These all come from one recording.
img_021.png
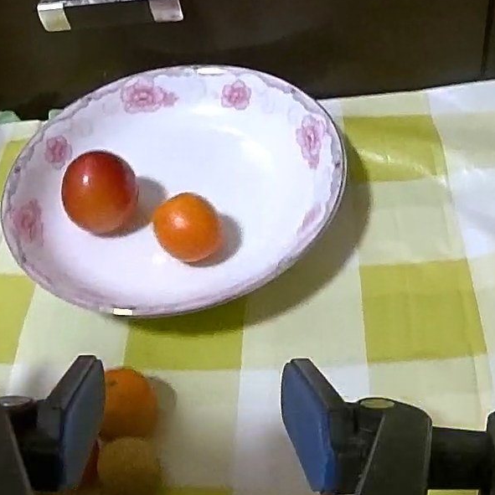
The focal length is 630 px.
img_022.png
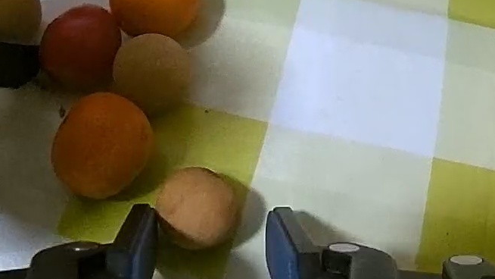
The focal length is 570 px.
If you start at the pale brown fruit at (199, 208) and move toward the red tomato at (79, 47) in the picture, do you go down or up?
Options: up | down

up

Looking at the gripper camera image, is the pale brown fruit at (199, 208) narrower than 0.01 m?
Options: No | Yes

No

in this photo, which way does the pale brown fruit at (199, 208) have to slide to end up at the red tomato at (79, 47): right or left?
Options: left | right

left

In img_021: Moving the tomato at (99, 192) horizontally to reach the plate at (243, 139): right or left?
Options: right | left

right

